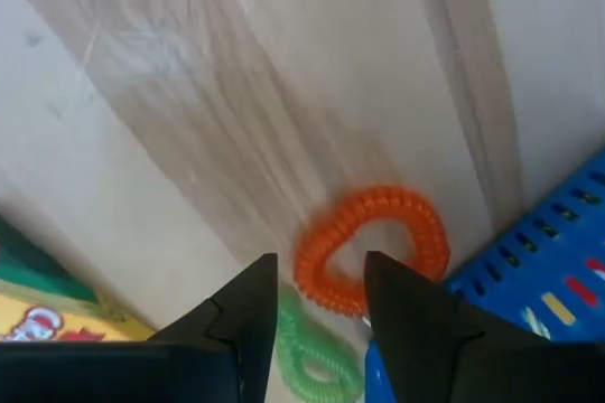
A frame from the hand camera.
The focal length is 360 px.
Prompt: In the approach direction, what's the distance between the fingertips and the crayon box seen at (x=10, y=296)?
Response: 0.8 cm.

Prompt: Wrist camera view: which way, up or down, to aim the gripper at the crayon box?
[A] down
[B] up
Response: [A] down

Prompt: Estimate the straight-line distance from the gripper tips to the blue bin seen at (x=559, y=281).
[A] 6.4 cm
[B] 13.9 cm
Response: [A] 6.4 cm

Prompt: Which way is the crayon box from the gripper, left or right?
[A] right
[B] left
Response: [B] left

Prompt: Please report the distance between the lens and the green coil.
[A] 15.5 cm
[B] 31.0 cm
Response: [A] 15.5 cm

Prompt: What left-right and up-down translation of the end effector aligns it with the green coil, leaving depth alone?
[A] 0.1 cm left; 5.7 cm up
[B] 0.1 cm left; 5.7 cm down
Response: [B] 0.1 cm left; 5.7 cm down

